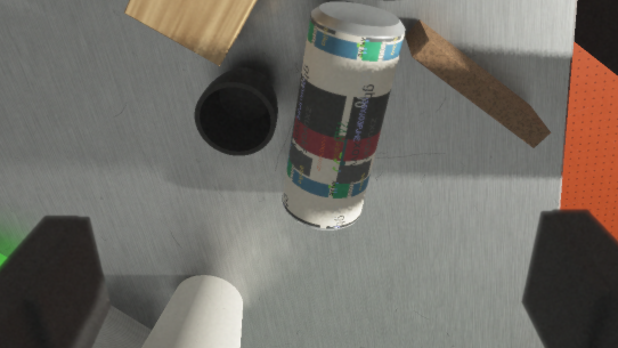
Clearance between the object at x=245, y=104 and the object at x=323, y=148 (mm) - 10 mm
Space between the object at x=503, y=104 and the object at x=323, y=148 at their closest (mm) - 5 mm
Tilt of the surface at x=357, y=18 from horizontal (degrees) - 89°
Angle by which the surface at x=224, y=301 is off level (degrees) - 83°
